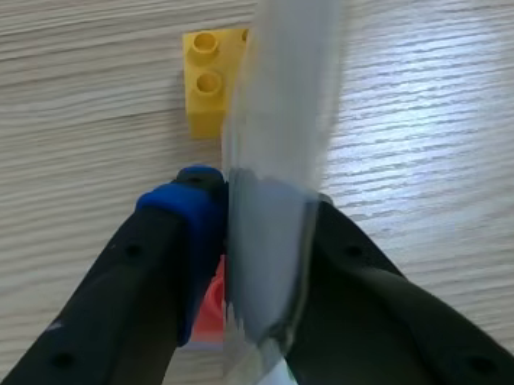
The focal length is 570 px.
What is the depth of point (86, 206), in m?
0.193
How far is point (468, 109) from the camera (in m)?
0.194
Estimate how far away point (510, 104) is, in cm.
19.4
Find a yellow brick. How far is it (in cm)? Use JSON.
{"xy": [213, 51], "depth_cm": 17.9}
